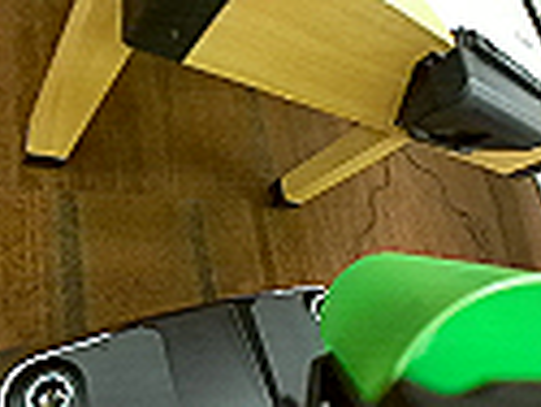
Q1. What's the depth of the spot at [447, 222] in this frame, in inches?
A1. about 77.1 inches

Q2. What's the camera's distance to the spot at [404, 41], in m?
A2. about 0.388 meters

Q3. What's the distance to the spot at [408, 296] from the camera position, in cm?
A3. about 13.4 centimeters

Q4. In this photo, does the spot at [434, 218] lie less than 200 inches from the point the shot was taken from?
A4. yep

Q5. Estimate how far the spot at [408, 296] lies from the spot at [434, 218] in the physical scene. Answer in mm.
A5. about 1914 millimeters

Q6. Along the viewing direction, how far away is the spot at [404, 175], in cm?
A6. about 185.7 centimeters

